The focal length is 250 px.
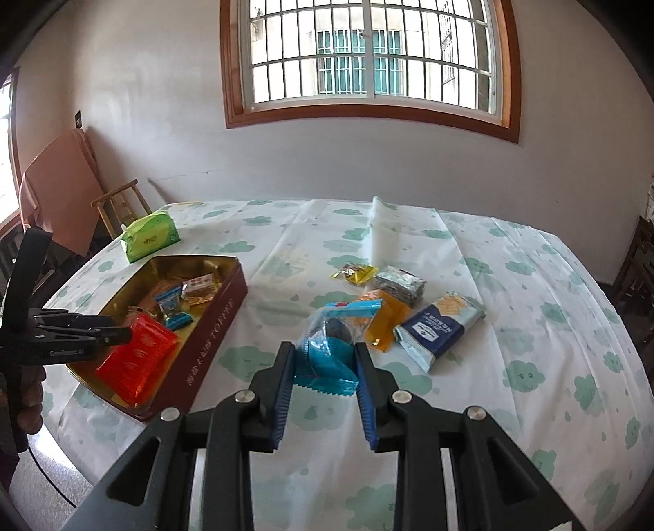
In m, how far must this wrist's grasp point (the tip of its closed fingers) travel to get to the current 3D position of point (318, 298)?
0.20

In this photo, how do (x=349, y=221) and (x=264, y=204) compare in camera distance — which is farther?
(x=264, y=204)

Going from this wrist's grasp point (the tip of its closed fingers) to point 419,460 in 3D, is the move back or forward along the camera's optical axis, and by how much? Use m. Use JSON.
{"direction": "back", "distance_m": 0.081}

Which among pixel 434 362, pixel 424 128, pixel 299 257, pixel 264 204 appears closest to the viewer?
pixel 434 362

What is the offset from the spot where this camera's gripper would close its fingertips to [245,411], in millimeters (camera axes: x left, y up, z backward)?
(26, -6, 58)

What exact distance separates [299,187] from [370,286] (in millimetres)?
1097

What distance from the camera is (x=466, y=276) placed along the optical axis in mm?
350

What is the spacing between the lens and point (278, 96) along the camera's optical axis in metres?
1.17

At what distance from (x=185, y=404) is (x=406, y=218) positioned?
53.0 cm

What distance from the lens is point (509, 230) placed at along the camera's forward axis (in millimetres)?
487

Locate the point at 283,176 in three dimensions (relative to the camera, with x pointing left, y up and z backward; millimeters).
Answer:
(209, 571, -1259)

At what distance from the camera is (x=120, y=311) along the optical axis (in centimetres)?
27.6

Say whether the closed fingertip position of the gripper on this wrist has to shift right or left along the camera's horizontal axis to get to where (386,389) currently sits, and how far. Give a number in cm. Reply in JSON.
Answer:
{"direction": "right", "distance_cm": 2.2}

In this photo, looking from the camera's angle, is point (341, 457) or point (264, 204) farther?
point (264, 204)

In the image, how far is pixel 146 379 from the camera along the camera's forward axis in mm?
200

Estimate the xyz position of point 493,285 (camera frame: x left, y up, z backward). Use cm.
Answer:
(-27.0, -0.4, -32.9)

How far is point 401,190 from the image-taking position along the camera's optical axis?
116.2 cm

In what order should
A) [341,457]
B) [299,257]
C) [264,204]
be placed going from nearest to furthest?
[341,457] < [299,257] < [264,204]

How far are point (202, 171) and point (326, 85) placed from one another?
90.5 cm

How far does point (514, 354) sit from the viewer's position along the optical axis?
22.7cm

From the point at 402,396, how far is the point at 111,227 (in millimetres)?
1874

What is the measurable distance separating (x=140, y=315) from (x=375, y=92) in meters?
1.37

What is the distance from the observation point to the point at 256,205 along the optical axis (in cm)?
62.5

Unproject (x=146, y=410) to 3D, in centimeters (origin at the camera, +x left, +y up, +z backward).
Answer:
(14.3, -10.4, -14.7)

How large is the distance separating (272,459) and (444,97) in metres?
1.58

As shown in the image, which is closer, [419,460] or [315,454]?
[419,460]

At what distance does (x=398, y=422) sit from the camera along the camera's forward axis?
7.0cm
